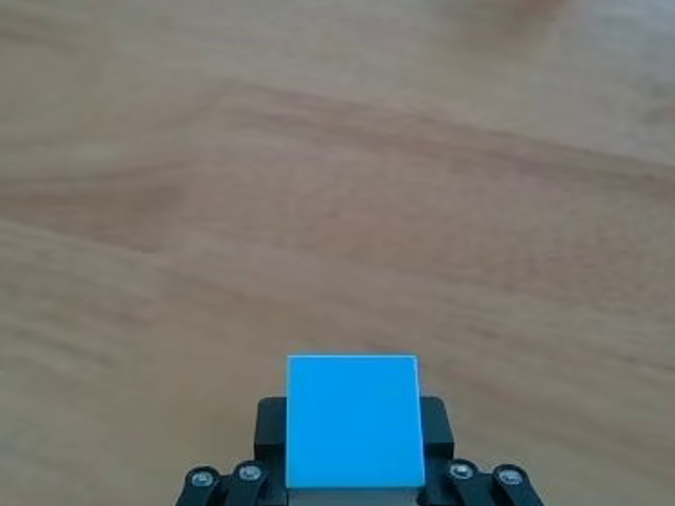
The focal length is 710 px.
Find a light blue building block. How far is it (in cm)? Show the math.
Position in the image: (354, 405)
Endpoints: (354, 356), (354, 505)
Size in the image = 505 - 356 = 149 px
True size ≈ 3.1 cm
Distance from the camera = focal length · true size / size in the image = 710 · 3.1 / 149 = 14.8 cm
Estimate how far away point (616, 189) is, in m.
0.24
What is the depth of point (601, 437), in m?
0.20
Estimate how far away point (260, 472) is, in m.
0.15
